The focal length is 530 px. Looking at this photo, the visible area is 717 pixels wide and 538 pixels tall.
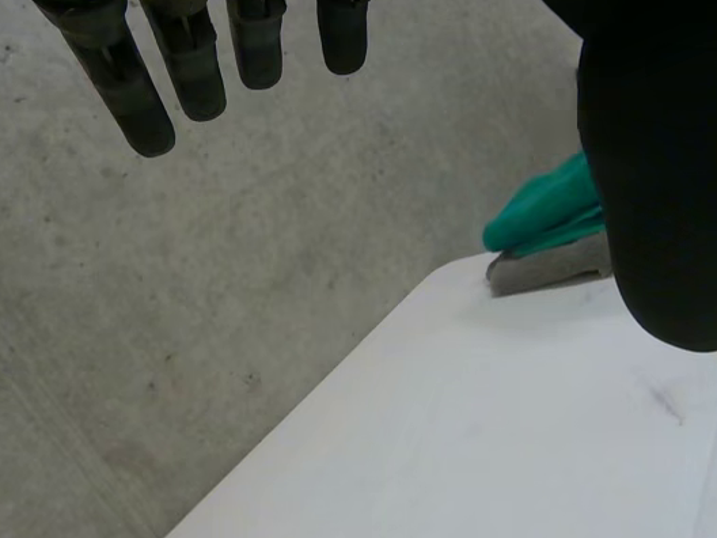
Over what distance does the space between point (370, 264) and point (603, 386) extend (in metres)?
0.53

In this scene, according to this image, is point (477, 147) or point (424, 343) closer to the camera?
point (424, 343)

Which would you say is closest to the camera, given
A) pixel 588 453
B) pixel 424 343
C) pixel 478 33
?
pixel 588 453

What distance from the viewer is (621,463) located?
35.9cm

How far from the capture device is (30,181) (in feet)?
2.00

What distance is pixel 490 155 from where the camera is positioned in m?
1.23

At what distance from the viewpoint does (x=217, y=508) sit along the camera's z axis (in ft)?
2.01

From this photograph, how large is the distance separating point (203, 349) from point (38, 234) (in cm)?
23.7

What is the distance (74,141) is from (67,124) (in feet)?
0.07

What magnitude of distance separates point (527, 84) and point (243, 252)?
3.284 ft

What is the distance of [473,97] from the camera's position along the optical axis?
4.028 ft

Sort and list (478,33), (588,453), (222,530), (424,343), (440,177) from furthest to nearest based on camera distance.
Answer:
(478,33)
(440,177)
(424,343)
(222,530)
(588,453)

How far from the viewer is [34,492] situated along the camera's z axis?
555mm

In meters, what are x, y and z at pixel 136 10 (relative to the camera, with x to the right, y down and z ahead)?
(-0.306, -0.357, 0.729)

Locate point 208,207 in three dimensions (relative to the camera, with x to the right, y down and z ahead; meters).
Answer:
(-0.210, -0.087, 0.746)

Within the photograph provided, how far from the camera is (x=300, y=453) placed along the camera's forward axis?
2.049 ft

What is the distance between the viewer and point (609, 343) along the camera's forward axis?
490mm

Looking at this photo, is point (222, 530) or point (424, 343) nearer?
point (222, 530)

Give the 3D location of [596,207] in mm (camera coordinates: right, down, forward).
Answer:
(267, -69, 595)

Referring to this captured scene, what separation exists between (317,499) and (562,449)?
244 millimetres

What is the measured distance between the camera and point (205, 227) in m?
0.74

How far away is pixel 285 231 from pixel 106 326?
0.972 feet
